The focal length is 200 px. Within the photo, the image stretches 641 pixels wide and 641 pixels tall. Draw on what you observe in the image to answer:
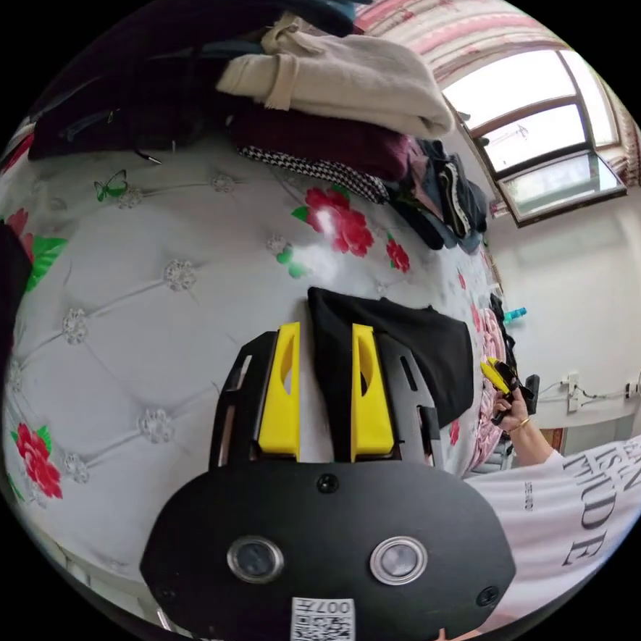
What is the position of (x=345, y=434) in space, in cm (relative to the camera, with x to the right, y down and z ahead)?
(2.7, 13.0, 20.9)

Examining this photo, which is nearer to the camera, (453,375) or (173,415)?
(173,415)

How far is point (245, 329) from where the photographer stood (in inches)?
7.50

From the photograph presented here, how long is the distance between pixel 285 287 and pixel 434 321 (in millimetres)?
321

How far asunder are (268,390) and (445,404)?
0.423m

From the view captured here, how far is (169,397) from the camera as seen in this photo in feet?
0.452

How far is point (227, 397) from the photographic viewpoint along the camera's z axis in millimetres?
76

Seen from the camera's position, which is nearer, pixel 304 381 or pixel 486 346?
pixel 304 381

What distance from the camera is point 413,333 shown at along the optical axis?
331 millimetres

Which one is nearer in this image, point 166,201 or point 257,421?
point 257,421

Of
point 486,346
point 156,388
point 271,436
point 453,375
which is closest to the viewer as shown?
point 271,436

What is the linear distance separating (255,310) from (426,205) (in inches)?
16.19

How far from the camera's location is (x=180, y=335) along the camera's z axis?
0.155 metres

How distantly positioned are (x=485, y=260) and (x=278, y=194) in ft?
5.926

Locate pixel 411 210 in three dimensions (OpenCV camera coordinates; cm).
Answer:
(21.8, -26.9, 42.2)

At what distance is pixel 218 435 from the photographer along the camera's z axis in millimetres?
62

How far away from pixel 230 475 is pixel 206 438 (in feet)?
0.456

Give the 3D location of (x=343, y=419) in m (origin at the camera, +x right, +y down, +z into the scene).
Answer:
(0.025, 0.112, 0.213)

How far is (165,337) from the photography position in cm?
14.7

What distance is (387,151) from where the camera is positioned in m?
0.200

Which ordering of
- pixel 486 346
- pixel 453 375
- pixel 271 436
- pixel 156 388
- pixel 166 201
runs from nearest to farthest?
1. pixel 271 436
2. pixel 156 388
3. pixel 166 201
4. pixel 453 375
5. pixel 486 346

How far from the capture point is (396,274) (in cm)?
36.7
